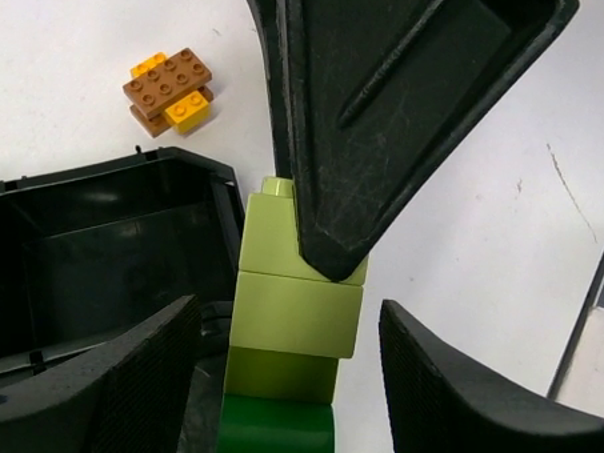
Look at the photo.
[request] If a cursor that belongs on the green brick seen at [275, 444] sat on the orange-brown lego seen at [156, 89] instead, which way would it be off, right or left?
[reply] left
[request] If the arms must not cross, with one working from the image's left and the other from its right, which object goes to the right arm, the orange-brown lego seen at [156, 89] or the green brick seen at [275, 444]?
[reply] the green brick
[request] After applying np.flipud to the image, which would appear lower, the orange-brown lego seen at [156, 89] or the green brick seen at [275, 444]?
[reply] the orange-brown lego
